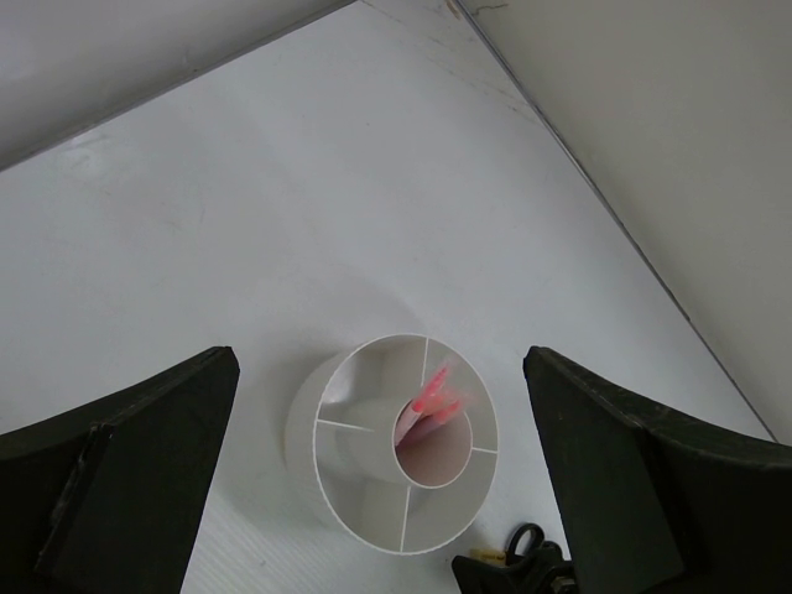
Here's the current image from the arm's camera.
the tub near <359, 514> distance (gripper tips) - 25 cm.
the pens near <425, 402> left or right of hand - Right.
jaw tips to the pens near <425, 402> forward along the approach axis - 7 cm.
